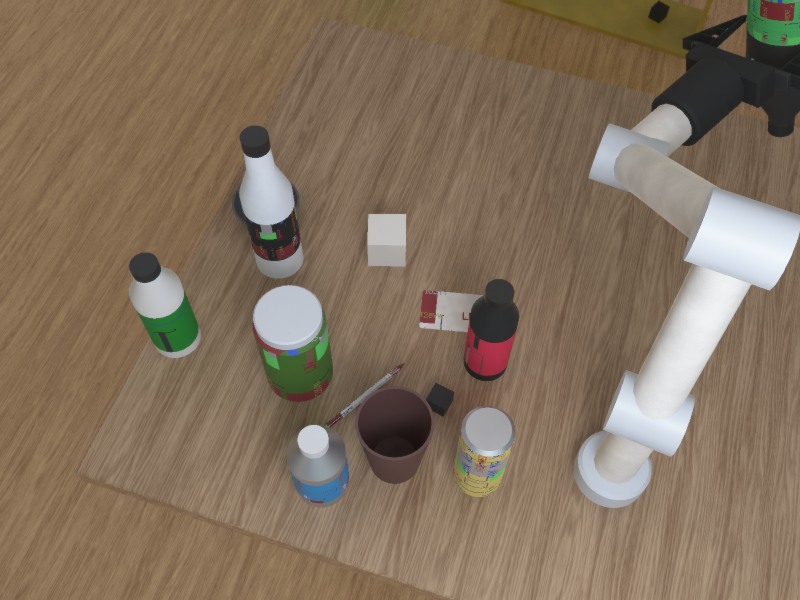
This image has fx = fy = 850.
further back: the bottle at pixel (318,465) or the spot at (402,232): spot at (402,232)
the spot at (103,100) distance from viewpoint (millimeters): 2283
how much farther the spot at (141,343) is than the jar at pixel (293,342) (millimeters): 1047
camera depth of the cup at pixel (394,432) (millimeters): 948
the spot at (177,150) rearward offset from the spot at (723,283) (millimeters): 1553
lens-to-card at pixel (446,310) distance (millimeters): 1045
